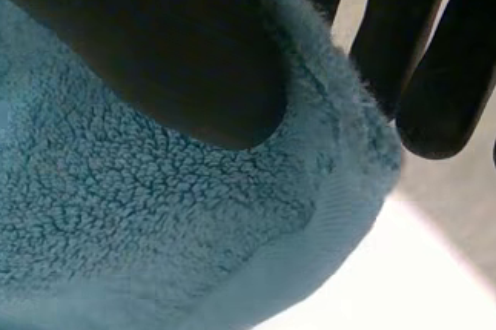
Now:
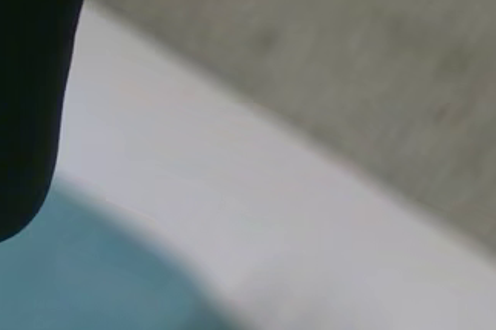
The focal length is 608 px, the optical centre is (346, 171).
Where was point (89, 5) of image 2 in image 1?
out of view
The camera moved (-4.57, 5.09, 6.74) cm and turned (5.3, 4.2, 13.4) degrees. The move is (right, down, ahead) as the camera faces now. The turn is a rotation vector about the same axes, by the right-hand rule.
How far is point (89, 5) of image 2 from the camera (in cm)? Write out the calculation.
In image 1: out of view, so can't triangulate
Depth ≈ 67.9 cm
